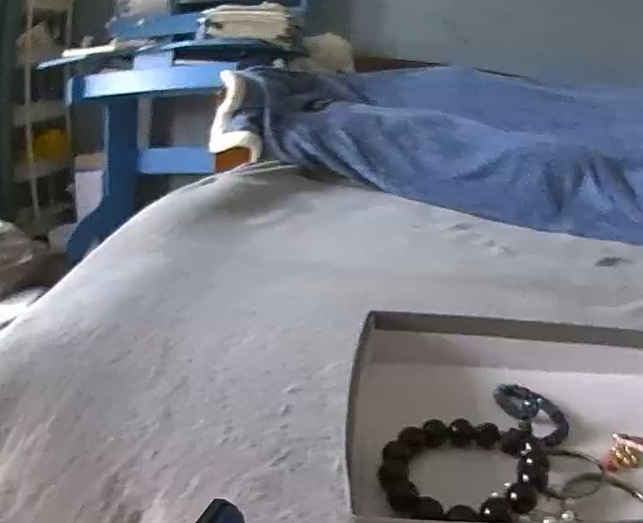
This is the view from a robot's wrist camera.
Along the optical axis, point x=359, y=63 is offset behind point x=549, y=269 by 1160 mm.
The straight-line distance between point x=549, y=269 and point x=562, y=290 is 71 mm.
Seen from the camera, point x=99, y=395 lies at a depth of 282 mm.
By my estimate, point x=142, y=223 is 615 mm from the camera.
From the viewpoint of this photo, point x=460, y=190 is 983 mm away.
Along the camera's viewing axis, point x=639, y=135 is 983 mm out.
The camera is separated from point x=562, y=290 by 508 mm.
